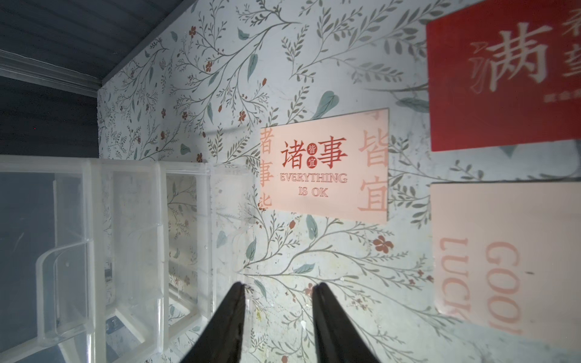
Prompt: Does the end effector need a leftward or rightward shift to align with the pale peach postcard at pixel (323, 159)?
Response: For the pale peach postcard at pixel (323, 159), it's right.

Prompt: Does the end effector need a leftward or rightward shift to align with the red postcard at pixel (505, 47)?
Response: For the red postcard at pixel (505, 47), it's right.

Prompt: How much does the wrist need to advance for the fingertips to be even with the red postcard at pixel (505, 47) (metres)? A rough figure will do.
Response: Approx. 0.09 metres.

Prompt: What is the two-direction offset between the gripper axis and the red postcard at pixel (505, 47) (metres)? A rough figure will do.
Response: The sideways and vertical offset from the gripper's axis to the red postcard at pixel (505, 47) is 0.14 metres to the right and 0.10 metres up.

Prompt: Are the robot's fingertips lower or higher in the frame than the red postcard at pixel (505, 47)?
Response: The robot's fingertips are lower in the frame.

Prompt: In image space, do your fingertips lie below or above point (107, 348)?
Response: The fingertips appear above point (107, 348) in the photo.

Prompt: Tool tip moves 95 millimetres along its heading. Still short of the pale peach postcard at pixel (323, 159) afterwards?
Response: Yes.

